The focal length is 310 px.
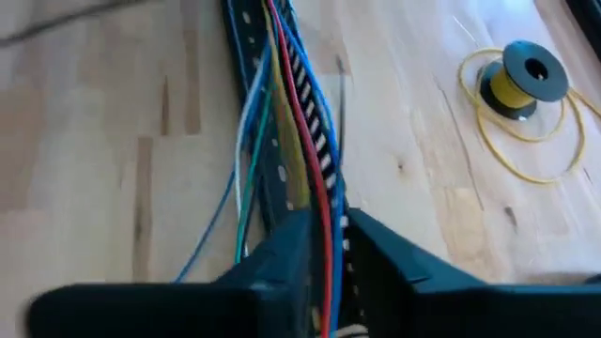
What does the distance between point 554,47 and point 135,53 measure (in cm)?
43.6

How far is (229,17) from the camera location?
0.852 ft

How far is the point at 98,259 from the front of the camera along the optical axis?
0.597 feet

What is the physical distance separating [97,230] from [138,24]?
0.167 m

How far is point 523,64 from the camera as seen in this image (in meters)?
0.270

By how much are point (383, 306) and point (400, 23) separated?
311mm

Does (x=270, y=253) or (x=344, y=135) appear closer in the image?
(x=270, y=253)

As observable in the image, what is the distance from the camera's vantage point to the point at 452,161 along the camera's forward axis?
0.854 feet

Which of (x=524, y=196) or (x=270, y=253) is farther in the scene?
(x=524, y=196)

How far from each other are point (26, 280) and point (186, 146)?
11.8 cm

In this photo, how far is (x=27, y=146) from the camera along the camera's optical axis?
197mm

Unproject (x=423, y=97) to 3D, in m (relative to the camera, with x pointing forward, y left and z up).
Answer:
(0.279, -0.114, 0.067)

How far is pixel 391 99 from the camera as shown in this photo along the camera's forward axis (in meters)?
0.270

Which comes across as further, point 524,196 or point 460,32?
point 460,32

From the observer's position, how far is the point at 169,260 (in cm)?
19.0

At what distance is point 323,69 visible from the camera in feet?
0.878

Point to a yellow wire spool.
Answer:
(521, 77)

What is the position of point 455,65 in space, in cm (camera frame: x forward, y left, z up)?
(30.2, -15.6, 10.5)
